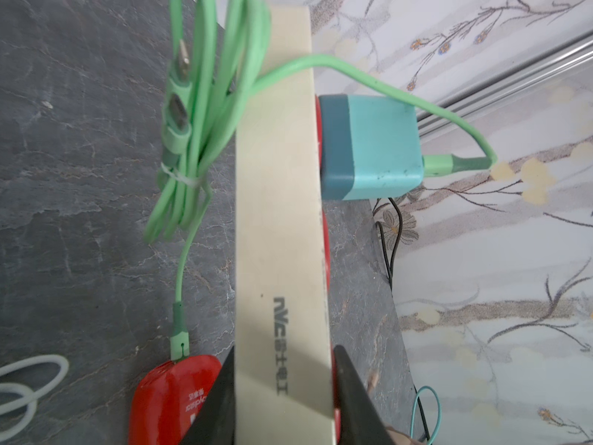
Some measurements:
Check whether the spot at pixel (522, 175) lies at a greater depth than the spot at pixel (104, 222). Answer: yes
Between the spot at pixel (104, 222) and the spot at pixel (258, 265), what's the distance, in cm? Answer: 13.8
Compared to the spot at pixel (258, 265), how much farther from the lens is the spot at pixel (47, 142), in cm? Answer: 7.2
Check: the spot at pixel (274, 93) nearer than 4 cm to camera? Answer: no
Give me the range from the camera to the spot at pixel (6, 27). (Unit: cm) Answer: 13.5
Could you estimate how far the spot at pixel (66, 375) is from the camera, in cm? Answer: 12.0
